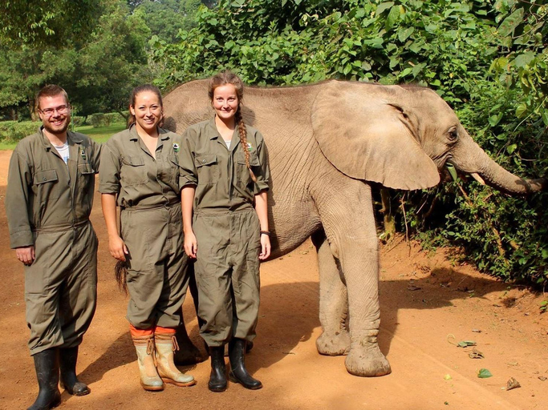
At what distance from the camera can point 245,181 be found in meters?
5.18

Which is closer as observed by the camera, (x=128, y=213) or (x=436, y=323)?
(x=128, y=213)

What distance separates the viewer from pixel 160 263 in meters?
5.17

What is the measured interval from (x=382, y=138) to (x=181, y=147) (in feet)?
6.01

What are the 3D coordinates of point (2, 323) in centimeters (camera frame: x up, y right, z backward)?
(-136, -312, -722)

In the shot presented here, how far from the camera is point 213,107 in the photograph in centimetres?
523

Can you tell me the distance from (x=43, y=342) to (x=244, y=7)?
863 cm

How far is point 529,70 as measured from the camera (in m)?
5.40

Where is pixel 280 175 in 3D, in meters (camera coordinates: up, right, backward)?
(0.27, 0.06, -5.81)

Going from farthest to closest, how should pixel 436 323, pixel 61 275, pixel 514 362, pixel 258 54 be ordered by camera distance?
pixel 258 54
pixel 436 323
pixel 514 362
pixel 61 275

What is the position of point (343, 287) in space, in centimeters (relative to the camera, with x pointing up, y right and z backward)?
(-83, 70, -629)

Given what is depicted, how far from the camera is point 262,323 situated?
7234 millimetres

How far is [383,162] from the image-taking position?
5.69 m

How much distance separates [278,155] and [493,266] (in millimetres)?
3730

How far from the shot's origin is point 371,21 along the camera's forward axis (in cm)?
894

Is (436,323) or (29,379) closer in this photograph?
(29,379)

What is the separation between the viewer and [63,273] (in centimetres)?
500

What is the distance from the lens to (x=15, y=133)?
33196 mm

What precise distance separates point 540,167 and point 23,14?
13160 mm

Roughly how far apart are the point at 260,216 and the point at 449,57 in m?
4.48

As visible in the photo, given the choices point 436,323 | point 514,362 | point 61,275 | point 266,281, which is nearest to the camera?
point 61,275

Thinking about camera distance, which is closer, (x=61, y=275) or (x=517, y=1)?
(x=61, y=275)

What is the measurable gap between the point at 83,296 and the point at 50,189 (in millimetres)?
925
